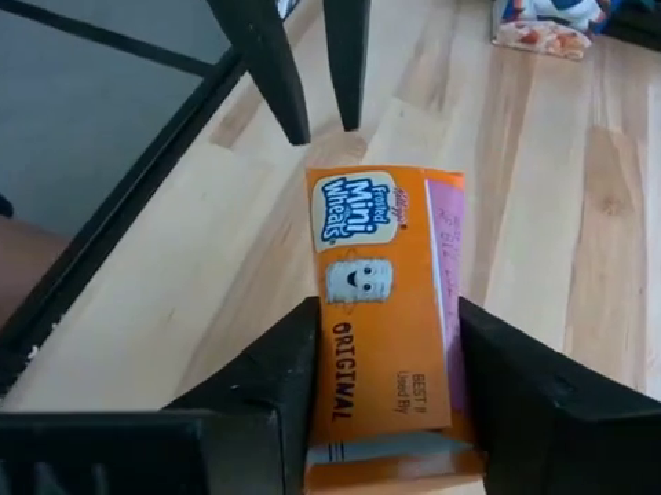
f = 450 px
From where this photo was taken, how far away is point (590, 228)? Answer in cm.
I'd say 26.0 centimetres.
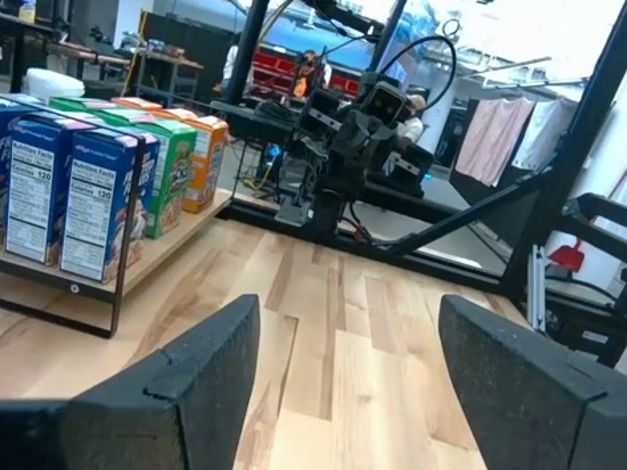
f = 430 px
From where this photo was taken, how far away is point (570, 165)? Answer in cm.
I'd say 70.1 centimetres.
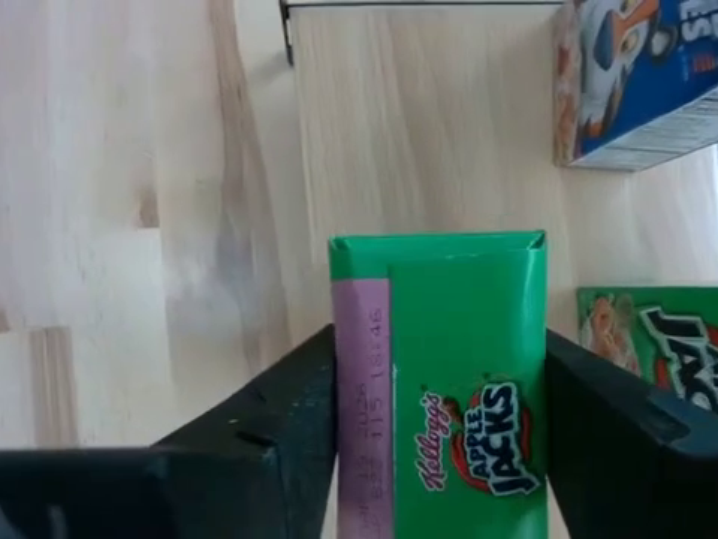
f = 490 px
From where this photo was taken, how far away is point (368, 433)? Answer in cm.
I'd say 8.6 centimetres.
